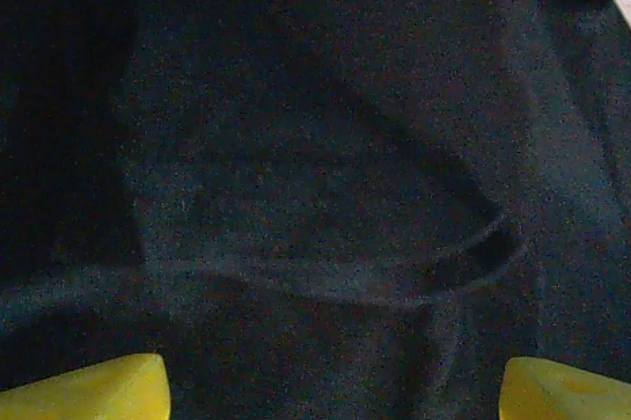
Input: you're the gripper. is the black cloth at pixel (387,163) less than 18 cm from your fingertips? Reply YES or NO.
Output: YES.
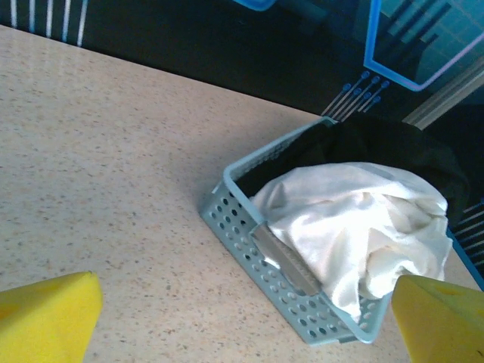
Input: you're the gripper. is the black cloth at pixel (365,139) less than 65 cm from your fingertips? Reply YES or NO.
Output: YES.
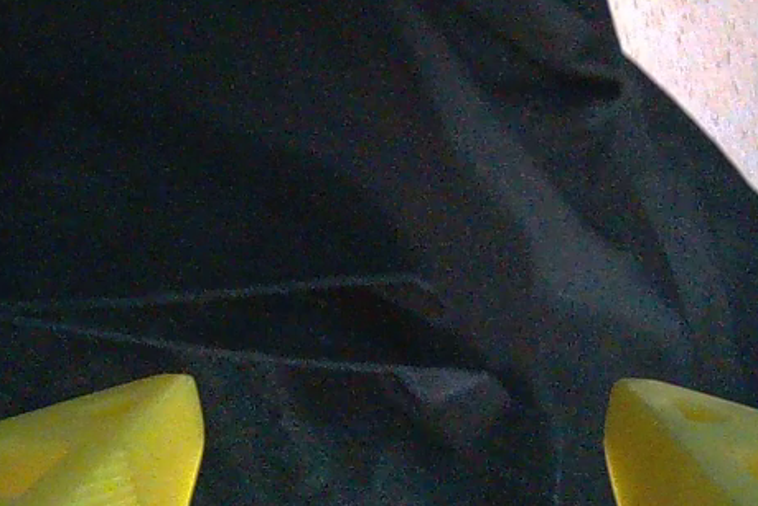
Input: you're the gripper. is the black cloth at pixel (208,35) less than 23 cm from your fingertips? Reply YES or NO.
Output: YES.
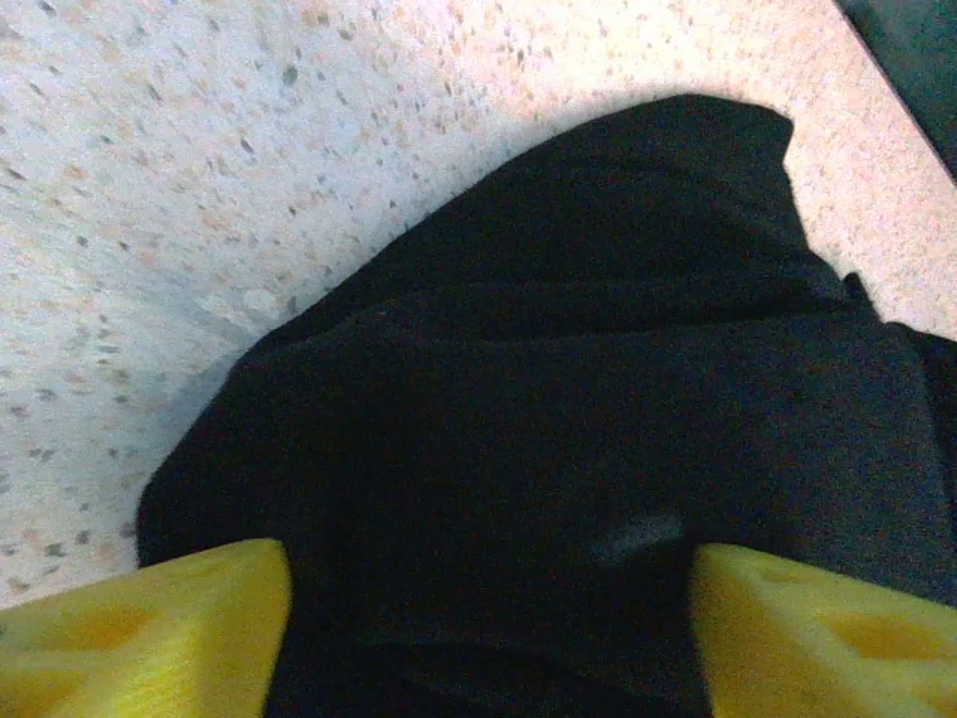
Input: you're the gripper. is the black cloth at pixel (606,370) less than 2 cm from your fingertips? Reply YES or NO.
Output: NO.
